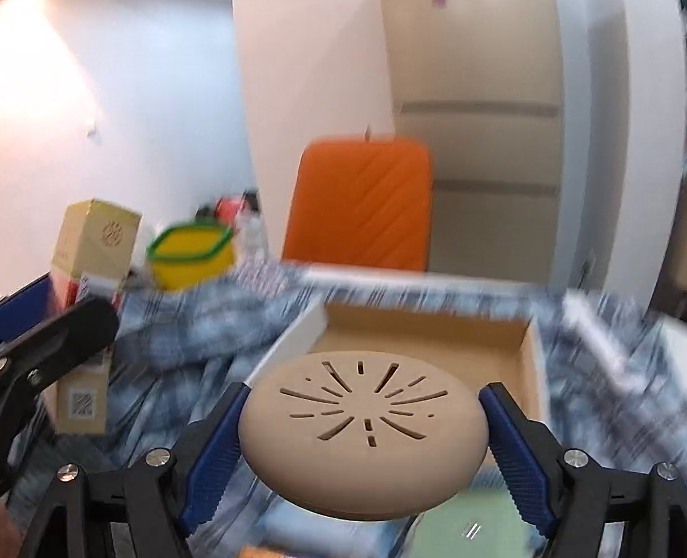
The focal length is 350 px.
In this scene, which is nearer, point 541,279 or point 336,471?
point 336,471

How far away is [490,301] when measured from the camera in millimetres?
429

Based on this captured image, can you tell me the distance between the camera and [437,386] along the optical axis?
0.345 ft

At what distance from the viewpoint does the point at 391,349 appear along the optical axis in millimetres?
369

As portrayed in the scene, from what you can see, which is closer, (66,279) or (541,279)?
(66,279)

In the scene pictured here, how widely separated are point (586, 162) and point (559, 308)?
49.79 inches

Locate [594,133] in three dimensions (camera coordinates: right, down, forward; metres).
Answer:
(1.024, -0.622, 1.071)

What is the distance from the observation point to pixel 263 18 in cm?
138.8

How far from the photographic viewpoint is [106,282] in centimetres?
10.0

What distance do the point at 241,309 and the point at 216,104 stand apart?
3142 millimetres

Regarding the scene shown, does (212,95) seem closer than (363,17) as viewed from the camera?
No

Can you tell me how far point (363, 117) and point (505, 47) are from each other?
2.773 ft

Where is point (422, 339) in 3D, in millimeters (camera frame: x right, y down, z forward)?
(87, 67, 376)

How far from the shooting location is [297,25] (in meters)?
1.361

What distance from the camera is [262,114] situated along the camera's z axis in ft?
5.490

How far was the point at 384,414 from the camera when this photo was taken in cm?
9.3

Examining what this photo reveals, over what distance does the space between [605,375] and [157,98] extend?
10.404 ft
